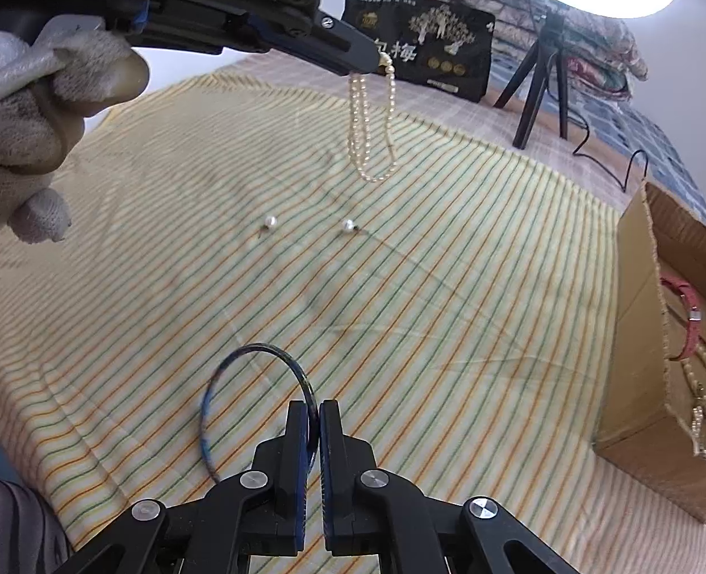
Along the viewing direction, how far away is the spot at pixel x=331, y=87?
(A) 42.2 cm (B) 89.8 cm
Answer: A
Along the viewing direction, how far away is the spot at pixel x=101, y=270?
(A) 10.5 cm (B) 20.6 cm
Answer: B
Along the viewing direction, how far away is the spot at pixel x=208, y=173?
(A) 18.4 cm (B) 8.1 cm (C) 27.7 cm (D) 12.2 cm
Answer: C
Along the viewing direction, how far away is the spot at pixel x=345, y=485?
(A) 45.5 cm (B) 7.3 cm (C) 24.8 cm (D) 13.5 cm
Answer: B
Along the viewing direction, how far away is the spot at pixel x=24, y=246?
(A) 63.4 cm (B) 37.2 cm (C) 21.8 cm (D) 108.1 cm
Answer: C
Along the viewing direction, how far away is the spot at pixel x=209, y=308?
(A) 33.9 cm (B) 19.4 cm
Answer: B
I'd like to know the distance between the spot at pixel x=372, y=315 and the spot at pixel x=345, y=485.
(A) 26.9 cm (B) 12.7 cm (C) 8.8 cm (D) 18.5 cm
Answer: B
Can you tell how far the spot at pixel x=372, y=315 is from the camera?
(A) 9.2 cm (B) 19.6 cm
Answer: B
